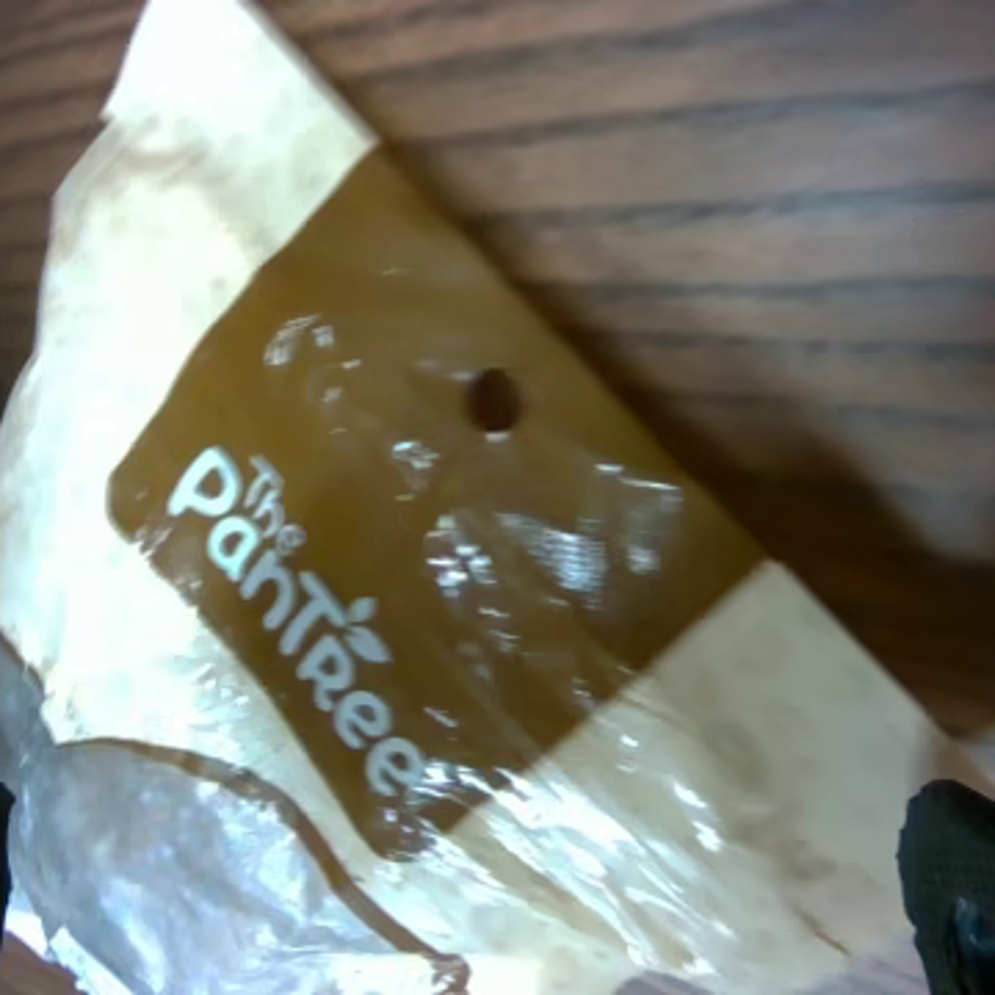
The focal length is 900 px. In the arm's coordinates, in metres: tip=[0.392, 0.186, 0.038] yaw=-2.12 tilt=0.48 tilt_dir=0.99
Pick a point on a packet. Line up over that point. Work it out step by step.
Packet: at (432, 728)
Where the gripper would land: (566, 693)
Gap right in the picture: about -0.018 m
Gap up in the picture: about -0.010 m
Picture right, in the arm's axes = (cos(yaw), sin(yaw)) = (cos(-2.12), sin(-2.12)) = (-0.522, -0.853)
Picture up, in the arm's axes = (-sin(yaw), cos(yaw)) = (0.853, -0.522)
Move = gap right * picture right + gap up * picture up = -0.018 * (-0.522, -0.853) + (-0.010) * (0.853, -0.522) = (0.001, 0.021) m
Goal = tip + move = (0.392, 0.186) + (0.001, 0.021) = (0.393, 0.207) m
Length of the move = sqrt(0.001^2 + 0.021^2) = 0.021 m
Lined up to begin with (within 0.02 m)? 0.021 >= 0.02, so no
